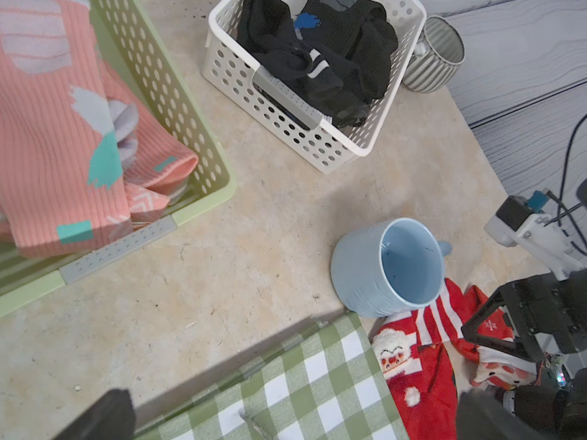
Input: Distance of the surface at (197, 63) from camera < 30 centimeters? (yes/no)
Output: No.
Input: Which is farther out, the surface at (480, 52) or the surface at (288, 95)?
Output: surface at (480, 52)
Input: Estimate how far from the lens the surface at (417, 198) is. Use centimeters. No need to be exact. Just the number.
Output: 51
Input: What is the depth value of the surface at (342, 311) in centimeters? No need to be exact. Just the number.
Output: 40
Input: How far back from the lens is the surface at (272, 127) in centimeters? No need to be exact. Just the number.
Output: 40
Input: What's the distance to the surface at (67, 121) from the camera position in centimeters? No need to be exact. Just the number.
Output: 23
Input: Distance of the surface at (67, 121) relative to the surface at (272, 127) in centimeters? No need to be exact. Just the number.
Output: 22
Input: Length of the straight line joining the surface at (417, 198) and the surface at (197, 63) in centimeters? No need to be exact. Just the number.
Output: 35
